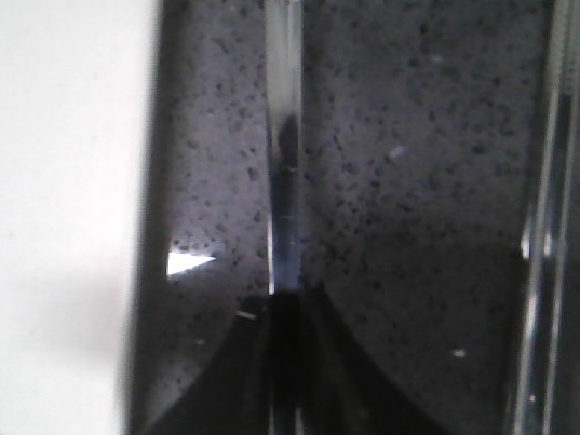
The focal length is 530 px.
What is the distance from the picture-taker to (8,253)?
13.8 cm

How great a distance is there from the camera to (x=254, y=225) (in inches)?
5.38

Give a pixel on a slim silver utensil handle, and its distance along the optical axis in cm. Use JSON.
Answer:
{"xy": [283, 148], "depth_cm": 13.2}

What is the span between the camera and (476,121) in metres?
0.132

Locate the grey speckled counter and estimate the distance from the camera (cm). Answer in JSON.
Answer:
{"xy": [410, 105], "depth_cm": 13.2}

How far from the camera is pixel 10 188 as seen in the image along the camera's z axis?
0.136 metres

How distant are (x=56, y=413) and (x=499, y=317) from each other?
0.386 feet

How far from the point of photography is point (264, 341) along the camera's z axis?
0.304 ft

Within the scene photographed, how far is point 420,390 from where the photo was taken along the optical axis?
5.54 inches

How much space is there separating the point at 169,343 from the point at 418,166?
0.079m

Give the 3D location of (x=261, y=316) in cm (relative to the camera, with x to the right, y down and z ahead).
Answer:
(-0.5, 1.9, 10.1)

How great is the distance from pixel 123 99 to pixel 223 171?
3.0 cm

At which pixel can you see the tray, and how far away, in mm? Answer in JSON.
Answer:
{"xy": [44, 159], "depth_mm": 134}

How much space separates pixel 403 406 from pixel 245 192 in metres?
0.074

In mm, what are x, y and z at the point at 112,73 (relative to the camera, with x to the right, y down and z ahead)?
(-44, -36, 130)

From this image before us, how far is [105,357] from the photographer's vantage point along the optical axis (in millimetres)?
140

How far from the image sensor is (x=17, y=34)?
0.426 feet
